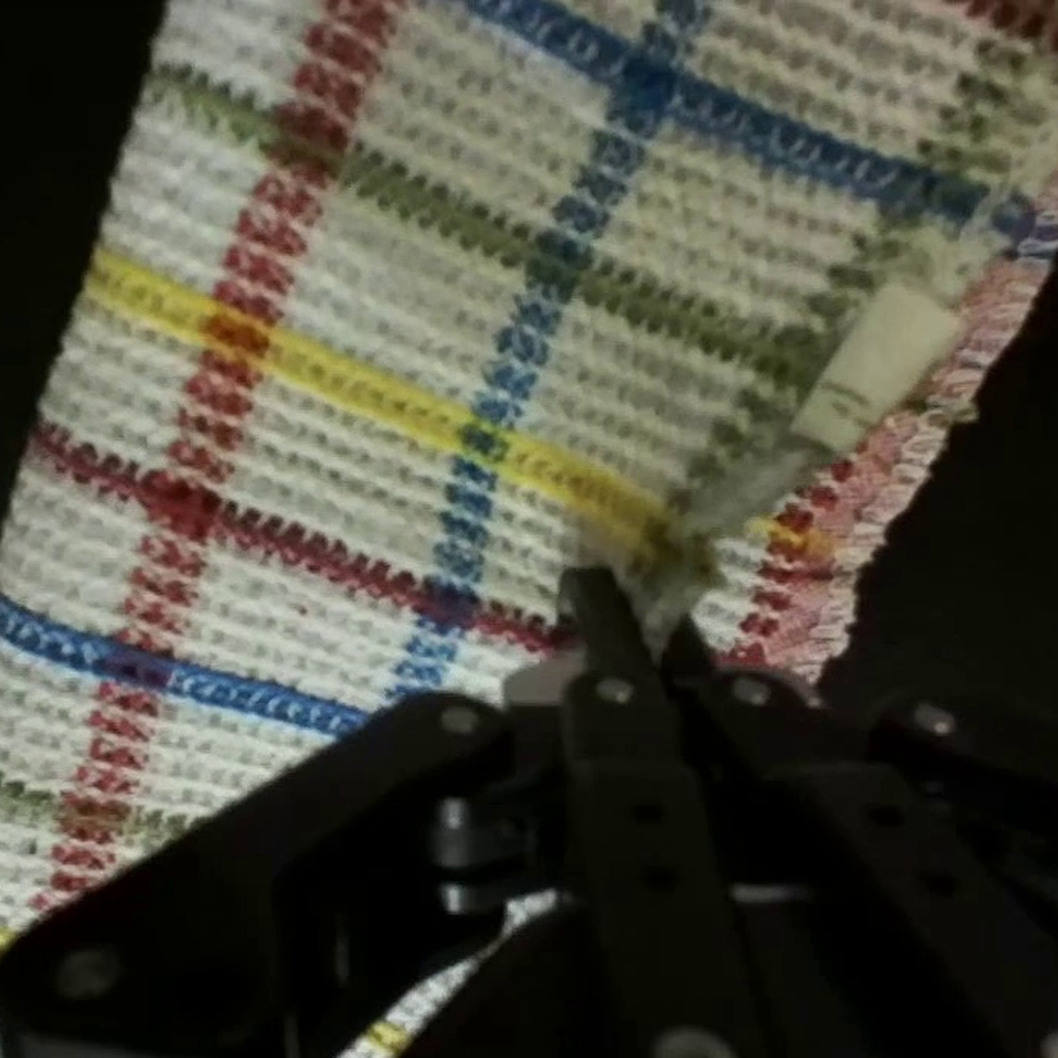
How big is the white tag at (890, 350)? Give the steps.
Physical span: about 2.8 cm
Opposite edges: (822, 442), (932, 296)
Span in the image = sqrt((932 - 822)^2 + (442 - 296)^2) = 183 px
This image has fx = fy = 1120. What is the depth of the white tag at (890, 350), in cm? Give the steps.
Depth = focal length * physical span / span in the image = 1120 * 2.8 / 183 = 17.1 cm
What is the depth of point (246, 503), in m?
0.176
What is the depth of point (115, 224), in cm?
16.3
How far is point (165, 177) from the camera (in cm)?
16.0
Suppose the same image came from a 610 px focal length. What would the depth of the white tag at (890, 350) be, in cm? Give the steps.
Depth = focal length * physical span / span in the image = 610 * 2.8 / 183 = 9.3 cm
